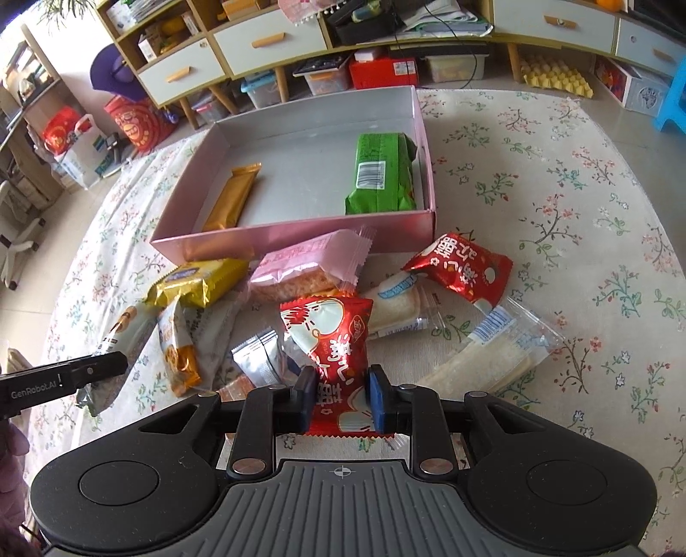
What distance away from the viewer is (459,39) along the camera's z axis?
713 mm

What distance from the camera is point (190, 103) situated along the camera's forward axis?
1.064 m

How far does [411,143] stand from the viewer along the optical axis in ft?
0.848

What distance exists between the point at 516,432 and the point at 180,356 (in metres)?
0.216

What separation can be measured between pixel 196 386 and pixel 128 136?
159.3 centimetres

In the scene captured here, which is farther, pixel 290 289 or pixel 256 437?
pixel 290 289

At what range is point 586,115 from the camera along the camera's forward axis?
0.902 feet

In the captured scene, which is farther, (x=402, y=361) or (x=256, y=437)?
(x=402, y=361)

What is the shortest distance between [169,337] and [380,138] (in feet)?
0.774

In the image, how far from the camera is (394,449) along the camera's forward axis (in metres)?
0.179

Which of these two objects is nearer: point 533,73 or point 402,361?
point 402,361

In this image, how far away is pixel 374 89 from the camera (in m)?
0.301

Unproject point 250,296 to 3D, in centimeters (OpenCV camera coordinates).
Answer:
(-7.3, 0.0, 24.2)

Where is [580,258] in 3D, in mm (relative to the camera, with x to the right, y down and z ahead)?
(188, -30, 203)

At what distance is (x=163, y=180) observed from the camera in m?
0.392

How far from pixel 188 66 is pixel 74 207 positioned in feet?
3.815

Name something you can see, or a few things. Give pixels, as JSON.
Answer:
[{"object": "pink cardboard box", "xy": [299, 236]}]

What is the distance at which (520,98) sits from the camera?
312 mm
